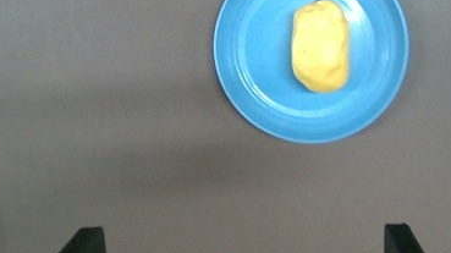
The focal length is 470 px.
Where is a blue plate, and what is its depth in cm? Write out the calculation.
Pixel: (253, 32)
Edges: (214, 45), (408, 45)
Apparent span = 408 − 214 = 194 px
Real span ≈ 19.8 cm
Depth = focal length × real span ÷ apparent span = 470 × 19.8 ÷ 194 = 48.0 cm
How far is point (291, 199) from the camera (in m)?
0.514
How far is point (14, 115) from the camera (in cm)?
52.7
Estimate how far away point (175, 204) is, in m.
0.522
